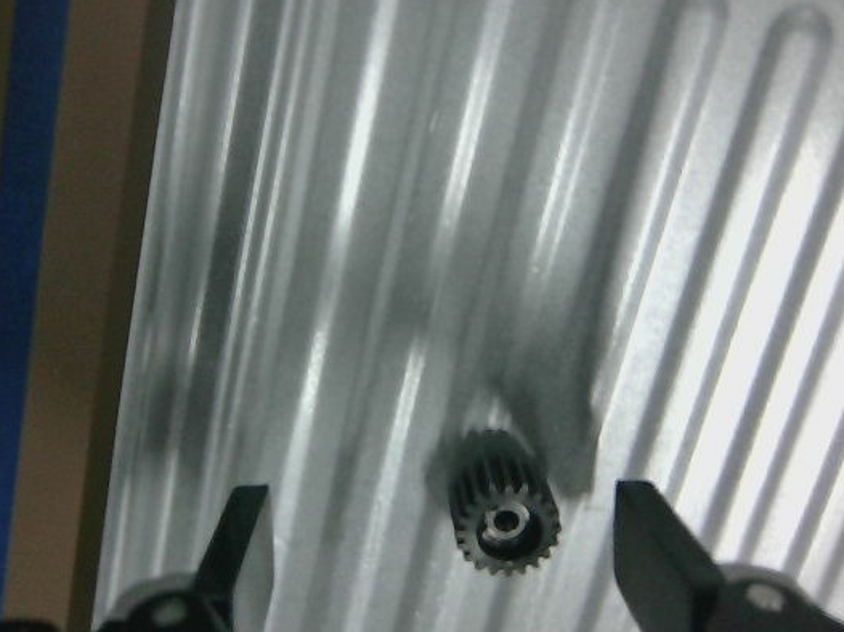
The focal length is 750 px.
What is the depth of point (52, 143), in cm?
14.4
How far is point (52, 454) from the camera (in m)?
0.159
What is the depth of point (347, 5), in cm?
13.6
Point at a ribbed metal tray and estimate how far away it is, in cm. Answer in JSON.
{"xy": [527, 143], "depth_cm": 14.2}
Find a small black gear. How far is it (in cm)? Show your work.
Location: (504, 512)
Endpoints: (488, 430), (516, 572)
Size in pixels = √((516 - 488)² + (572 - 430)²) = 145 px
True size ≈ 2.8 cm
Depth = focal length · true size / size in pixels = 750 · 2.8 / 145 = 14.5 cm
